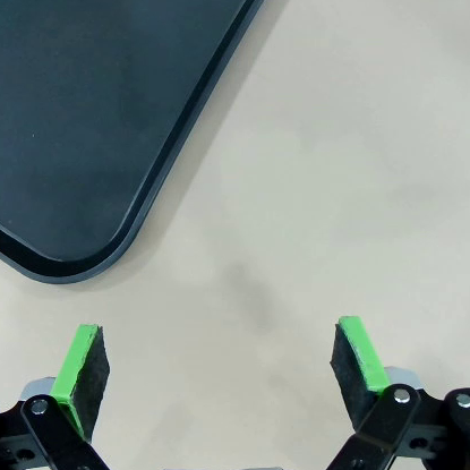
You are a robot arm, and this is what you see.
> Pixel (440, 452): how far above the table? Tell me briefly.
Relative to the table, the height of pixel (440, 452) is 0.156 m.
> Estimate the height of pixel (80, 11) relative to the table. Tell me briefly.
Relative to the table, the height of pixel (80, 11) is 0.000 m.
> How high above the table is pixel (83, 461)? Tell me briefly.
Measured up from the table, pixel (83, 461) is at 0.175 m.
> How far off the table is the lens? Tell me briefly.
The camera is 0.252 m above the table.
